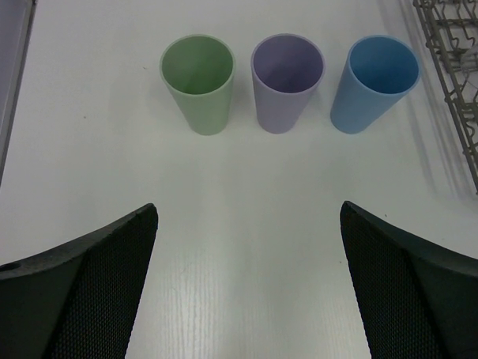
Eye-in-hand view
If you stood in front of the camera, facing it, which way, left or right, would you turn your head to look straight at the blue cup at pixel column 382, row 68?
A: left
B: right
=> A: left
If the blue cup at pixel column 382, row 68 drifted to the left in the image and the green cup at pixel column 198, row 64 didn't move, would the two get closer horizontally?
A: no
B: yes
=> B: yes
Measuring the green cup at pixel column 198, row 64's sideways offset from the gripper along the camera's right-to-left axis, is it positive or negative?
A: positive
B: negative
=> A: positive
